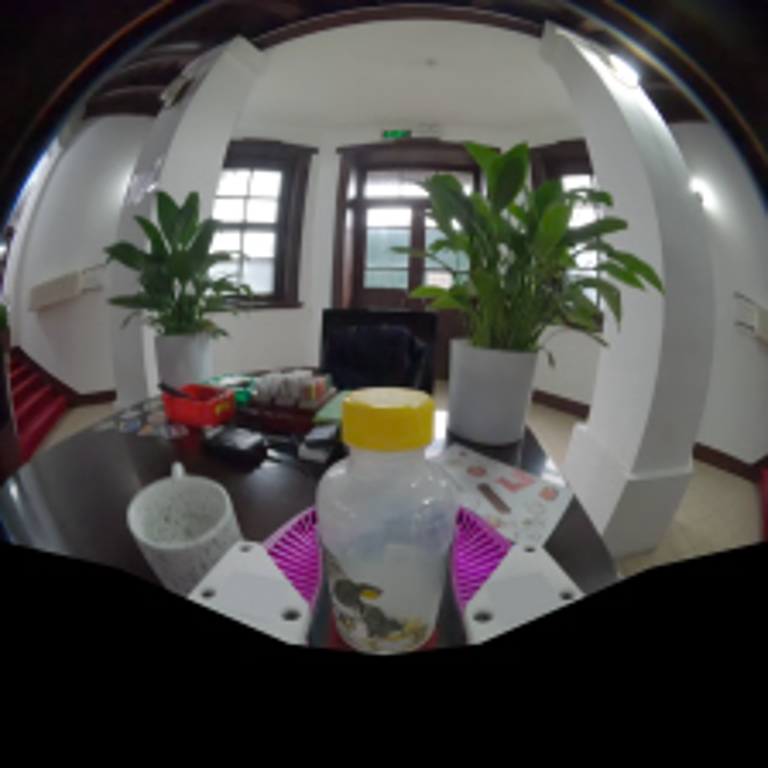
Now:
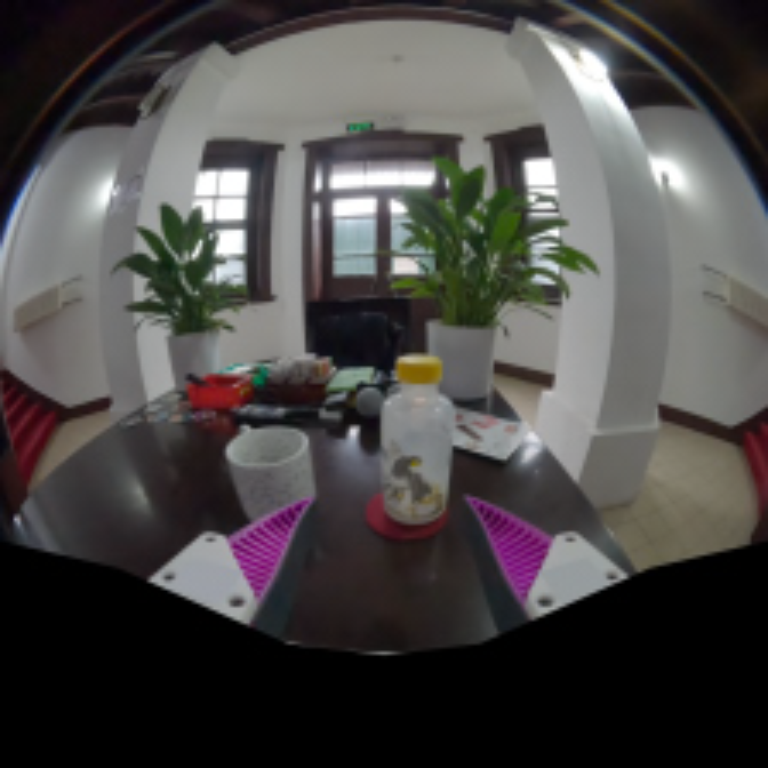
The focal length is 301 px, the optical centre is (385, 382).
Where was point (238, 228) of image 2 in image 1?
[268, 230]
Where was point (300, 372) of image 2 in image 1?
[288, 392]
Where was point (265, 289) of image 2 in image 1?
[292, 295]
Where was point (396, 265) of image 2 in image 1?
[429, 280]
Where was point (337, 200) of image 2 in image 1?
[371, 209]
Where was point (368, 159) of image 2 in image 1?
[404, 168]
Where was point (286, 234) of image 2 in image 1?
[317, 241]
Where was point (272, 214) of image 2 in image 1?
[304, 219]
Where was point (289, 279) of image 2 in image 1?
[318, 287]
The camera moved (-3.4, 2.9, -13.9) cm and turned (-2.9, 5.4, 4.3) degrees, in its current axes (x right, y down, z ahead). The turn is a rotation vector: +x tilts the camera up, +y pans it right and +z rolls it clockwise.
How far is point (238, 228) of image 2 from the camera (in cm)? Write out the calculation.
Same point in image 1: (268, 230)
Lens distortion: too large to triangulate
Depth ≈ 294.6 cm
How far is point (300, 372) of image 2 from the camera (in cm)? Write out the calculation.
Same point in image 1: (288, 392)
Lens distortion: small
Without the rotation = (288, 392) rotated by (2.9, -5.4, -4.3) degrees = (256, 385)
Parallax in x = 256 - 300 = -44 px
Pixels from centre = 256 - 385 = -129 px
Depth = (focal length · move right - pixels from centre · move ahead) / parallax = (301 · (-3.4) - (-129) · (-13.9)) / (-44) = (-1023.4 - 1793.1) / (-44) = -2816.5 / (-44) = 64.0 cm
